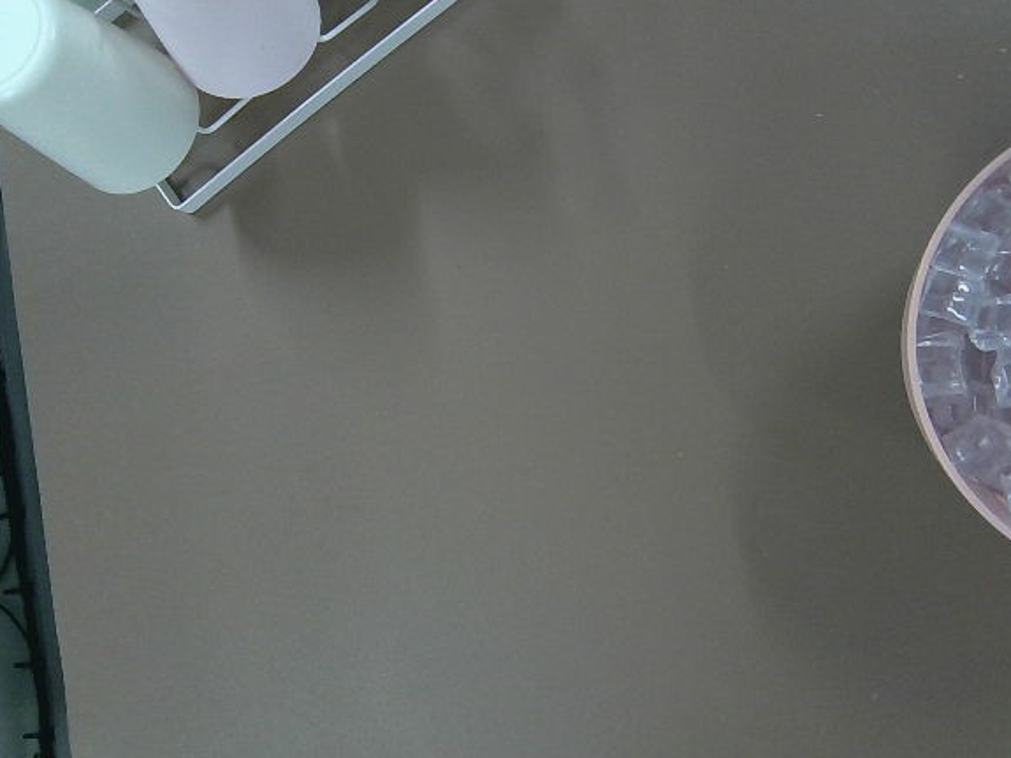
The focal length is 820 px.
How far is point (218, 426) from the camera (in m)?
0.48
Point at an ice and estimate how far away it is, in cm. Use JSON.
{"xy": [980, 449], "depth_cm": 38.0}
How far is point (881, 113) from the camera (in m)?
0.44
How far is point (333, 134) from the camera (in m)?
0.48
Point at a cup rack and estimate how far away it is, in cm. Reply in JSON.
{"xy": [234, 138], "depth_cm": 48.8}
